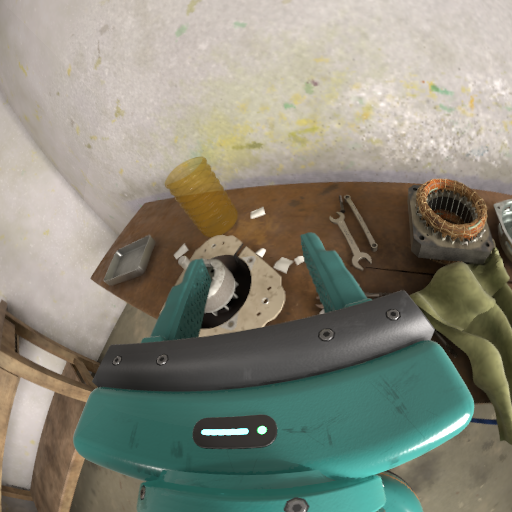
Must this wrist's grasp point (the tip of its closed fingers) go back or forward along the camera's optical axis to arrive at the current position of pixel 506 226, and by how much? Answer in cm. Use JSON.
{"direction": "forward", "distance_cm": 3.2}

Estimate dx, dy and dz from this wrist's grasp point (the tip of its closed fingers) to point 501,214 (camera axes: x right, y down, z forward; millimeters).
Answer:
(344, -60, 18)

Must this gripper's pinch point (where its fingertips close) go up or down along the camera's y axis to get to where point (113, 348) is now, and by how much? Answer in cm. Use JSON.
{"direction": "down", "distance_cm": 3.4}

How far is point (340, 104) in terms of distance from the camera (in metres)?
0.296

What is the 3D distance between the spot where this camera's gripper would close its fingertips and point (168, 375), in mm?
105

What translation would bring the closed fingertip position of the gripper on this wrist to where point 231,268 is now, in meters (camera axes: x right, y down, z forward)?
(-0.037, 0.018, 0.198)

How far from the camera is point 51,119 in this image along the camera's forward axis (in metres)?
0.539

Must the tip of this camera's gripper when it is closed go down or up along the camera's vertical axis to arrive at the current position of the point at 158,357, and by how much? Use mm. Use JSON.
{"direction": "down", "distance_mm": 31}

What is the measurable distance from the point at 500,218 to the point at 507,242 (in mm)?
42

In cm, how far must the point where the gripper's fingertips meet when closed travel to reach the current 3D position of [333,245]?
19.5

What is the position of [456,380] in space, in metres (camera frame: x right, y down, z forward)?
(0.045, 0.028, 0.030)

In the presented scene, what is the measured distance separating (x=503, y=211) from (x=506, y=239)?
6.3 centimetres

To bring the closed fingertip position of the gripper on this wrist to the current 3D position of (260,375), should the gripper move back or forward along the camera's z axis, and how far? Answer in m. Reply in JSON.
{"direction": "back", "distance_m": 0.102}

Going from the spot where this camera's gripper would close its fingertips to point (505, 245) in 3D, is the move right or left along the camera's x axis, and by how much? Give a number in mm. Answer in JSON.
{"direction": "right", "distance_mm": 336}

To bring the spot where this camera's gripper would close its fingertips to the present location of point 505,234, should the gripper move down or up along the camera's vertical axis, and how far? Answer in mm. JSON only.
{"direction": "up", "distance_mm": 30}

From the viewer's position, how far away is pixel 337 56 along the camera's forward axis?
0.227 m

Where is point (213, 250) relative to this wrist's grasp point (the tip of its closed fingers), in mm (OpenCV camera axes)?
(-65, -11, 194)

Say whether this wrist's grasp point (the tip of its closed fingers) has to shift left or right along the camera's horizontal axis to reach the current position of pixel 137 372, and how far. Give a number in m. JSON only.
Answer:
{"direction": "left", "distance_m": 0.036}

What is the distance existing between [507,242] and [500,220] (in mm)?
42

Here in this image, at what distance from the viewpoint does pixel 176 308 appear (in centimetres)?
10.5
